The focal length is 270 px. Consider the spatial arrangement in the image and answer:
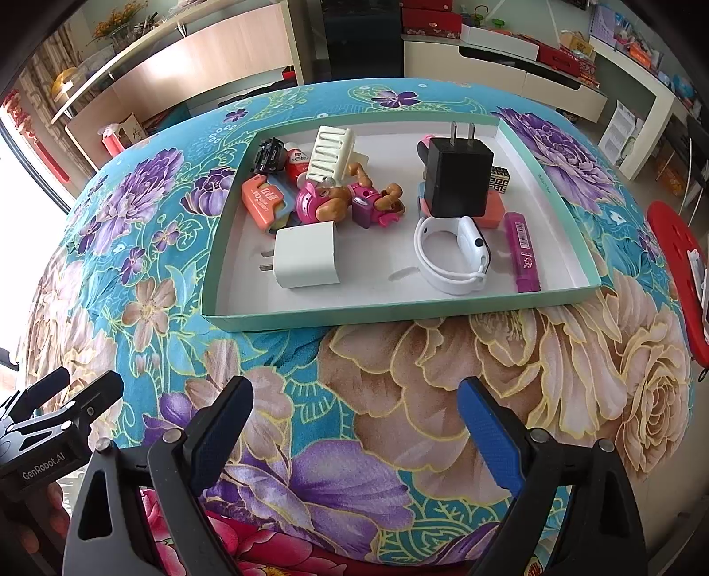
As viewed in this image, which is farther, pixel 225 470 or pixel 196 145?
pixel 196 145

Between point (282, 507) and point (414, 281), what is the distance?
0.178 m

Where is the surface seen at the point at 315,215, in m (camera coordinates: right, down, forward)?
(-0.028, -0.064, 0.188)

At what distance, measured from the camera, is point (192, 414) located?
161mm

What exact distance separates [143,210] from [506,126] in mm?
467

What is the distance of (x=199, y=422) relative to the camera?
0.239 feet

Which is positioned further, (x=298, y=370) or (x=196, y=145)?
(x=196, y=145)

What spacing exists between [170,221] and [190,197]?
38mm

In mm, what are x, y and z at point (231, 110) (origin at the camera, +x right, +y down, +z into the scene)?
(-205, -326, 336)

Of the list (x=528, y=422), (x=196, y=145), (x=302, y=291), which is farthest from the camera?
(x=196, y=145)

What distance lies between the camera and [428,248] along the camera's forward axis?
195 millimetres

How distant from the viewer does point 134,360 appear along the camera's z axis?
0.594ft

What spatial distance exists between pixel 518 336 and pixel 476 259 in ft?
0.203

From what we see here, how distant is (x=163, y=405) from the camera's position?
0.164m

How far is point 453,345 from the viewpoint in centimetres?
16.6

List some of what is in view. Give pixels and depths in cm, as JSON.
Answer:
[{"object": "floral-clothed counter", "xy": [442, 376], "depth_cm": 15.9}, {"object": "shallow tray", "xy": [399, 313], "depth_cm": 16.2}]

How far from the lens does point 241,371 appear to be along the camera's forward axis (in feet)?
0.566

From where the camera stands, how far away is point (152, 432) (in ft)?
0.508
